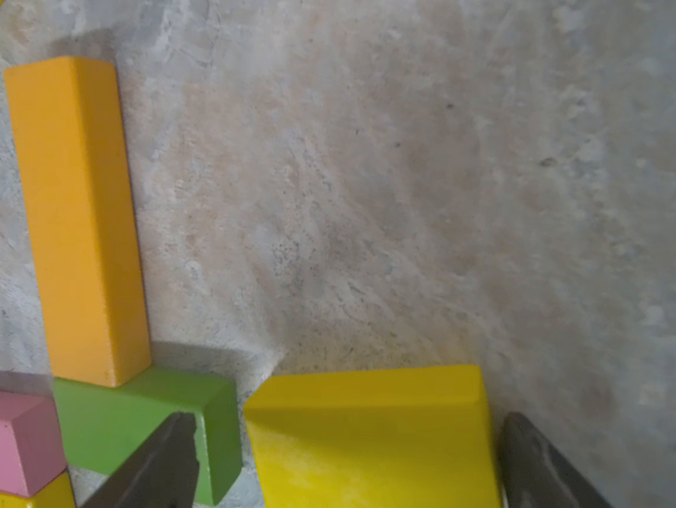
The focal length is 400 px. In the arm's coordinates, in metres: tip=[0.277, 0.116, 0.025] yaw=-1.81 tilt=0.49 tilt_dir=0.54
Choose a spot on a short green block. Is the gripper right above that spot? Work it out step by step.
Short green block: at (108, 419)
Going straight down, the gripper lands at: (344, 429)
Gap right in the image: about -0.076 m
Gap up in the image: about -0.016 m, after correcting for the viewing angle (in raw pixels, the point is above the landing spot)
Image right, in the arm's axes = (cos(yaw), sin(yaw)) = (cos(-1.81), sin(-1.81)) = (-0.237, -0.972)
Image up, in the arm's axes = (-sin(yaw), cos(yaw)) = (0.972, -0.237)
Move = gap right * image right + gap up * image up = -0.076 * (-0.237, -0.972) + (-0.016) * (0.972, -0.237) = (0.002, 0.078) m
New position = tip + move = (0.277, 0.116) + (0.002, 0.078) = (0.279, 0.194) m
Distance to move = sqrt(0.002^2 + 0.078^2) = 0.078 m
Lined up (within 0.02 m)? 0.078 >= 0.02, so no
